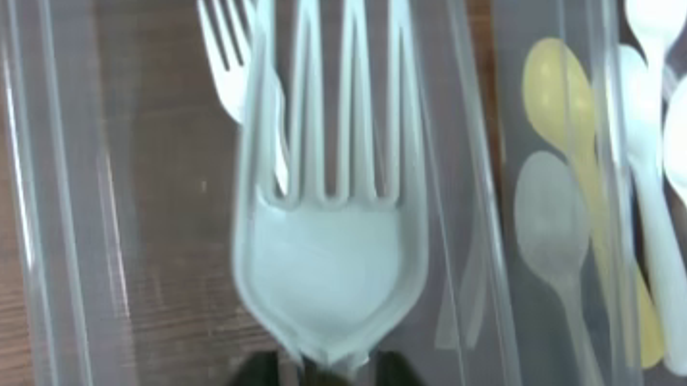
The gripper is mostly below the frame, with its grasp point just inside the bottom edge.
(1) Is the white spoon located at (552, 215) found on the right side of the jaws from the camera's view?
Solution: Yes
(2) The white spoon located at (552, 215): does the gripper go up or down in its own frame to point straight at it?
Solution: Down
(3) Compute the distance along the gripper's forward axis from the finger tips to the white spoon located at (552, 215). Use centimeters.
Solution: 18.3 centimeters
